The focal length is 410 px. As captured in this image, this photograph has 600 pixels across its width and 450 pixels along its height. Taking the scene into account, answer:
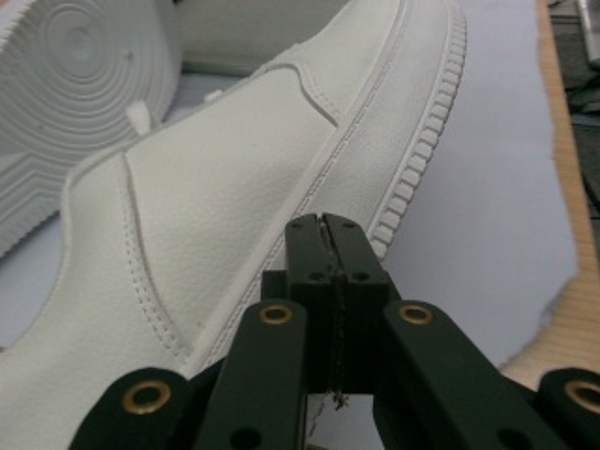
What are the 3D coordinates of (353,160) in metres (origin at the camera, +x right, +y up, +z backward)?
(0.018, 0.022, -0.137)

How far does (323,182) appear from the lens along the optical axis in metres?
0.135

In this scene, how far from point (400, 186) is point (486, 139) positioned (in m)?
0.163

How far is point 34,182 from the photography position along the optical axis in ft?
0.742

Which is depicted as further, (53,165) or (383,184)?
(53,165)

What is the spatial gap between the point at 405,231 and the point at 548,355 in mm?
89

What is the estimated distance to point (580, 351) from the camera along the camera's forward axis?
0.199 m

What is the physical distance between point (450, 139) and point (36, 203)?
0.256m

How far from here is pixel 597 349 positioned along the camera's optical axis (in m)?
0.199

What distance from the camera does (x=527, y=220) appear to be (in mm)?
222

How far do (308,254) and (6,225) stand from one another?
0.698 ft

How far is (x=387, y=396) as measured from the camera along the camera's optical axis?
74 mm

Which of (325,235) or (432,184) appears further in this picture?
(432,184)

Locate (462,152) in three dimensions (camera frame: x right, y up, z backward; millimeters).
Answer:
(100, 45, -256)

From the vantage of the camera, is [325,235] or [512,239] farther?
[512,239]

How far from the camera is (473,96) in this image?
0.947ft

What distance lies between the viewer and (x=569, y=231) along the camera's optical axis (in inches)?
8.48
